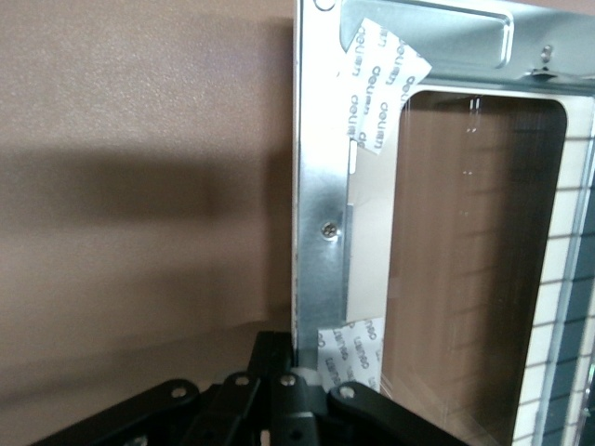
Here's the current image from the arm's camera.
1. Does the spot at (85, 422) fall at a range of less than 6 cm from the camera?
no
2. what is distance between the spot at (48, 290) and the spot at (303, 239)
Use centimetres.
Going straight from the spot at (48, 290) to the spot at (303, 239) covers 10 cm.
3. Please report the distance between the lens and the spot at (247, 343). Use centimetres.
Looking through the camera, the spot at (247, 343) is about 17 cm away.
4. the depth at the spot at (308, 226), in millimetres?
The spot at (308, 226) has a depth from the camera of 123 mm.
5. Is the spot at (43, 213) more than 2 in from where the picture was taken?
yes
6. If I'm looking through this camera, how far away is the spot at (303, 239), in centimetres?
Looking through the camera, the spot at (303, 239) is about 12 cm away.
